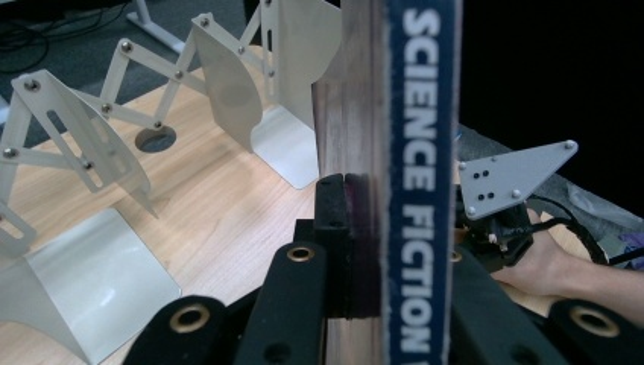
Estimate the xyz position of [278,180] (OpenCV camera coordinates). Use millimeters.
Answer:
(-53, -4, 401)

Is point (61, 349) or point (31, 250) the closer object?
point (61, 349)

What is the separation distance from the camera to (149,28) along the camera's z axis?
1.68 m

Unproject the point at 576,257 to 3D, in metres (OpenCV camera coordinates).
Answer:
(0.244, 0.072, 0.314)

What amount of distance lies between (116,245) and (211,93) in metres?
0.19

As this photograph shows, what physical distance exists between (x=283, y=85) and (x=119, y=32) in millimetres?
1696

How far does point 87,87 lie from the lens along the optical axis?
140.2cm

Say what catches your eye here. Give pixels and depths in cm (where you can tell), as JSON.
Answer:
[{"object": "magazine", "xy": [385, 152]}, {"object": "white folding book rack", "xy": [114, 152], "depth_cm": 26.3}]

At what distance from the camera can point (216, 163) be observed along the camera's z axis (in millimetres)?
407

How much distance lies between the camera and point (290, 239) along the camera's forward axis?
0.35 metres

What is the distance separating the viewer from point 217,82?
351mm

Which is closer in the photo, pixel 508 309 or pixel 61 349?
pixel 508 309

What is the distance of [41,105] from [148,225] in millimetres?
143

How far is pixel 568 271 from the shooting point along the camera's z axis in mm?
305

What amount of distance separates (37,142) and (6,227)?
1147 millimetres

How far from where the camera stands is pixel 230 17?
1.89m

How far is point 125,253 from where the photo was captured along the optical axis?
325 millimetres

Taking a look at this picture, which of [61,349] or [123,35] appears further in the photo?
[123,35]
